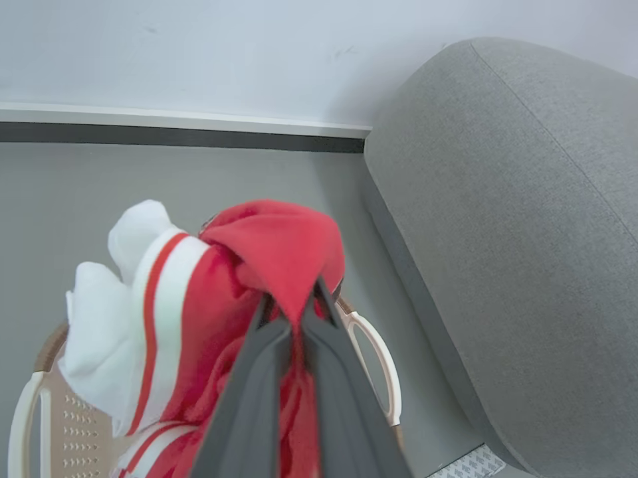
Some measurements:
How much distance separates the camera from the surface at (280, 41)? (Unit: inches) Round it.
18
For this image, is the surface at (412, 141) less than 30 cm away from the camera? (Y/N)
N
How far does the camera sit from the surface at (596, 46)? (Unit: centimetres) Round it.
69
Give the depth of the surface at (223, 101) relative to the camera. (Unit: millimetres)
515
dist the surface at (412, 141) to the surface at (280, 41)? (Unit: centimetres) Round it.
24
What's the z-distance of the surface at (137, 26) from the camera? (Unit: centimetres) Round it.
37
